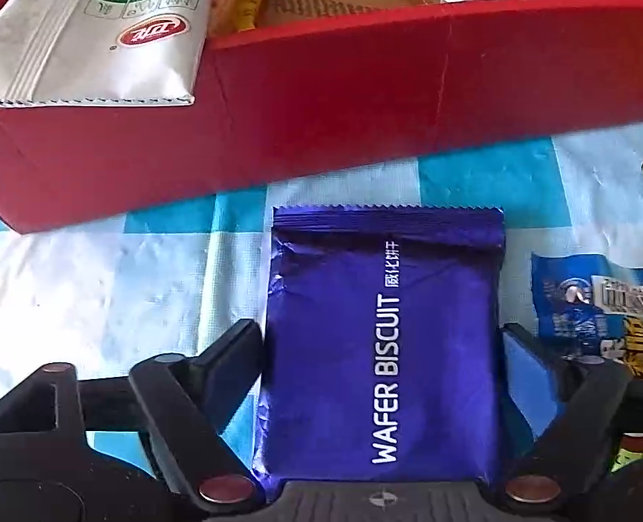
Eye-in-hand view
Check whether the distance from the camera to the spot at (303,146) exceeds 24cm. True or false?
False

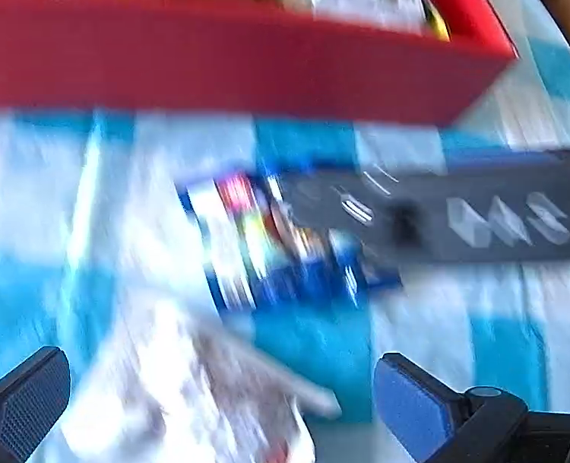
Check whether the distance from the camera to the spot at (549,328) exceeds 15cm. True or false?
True

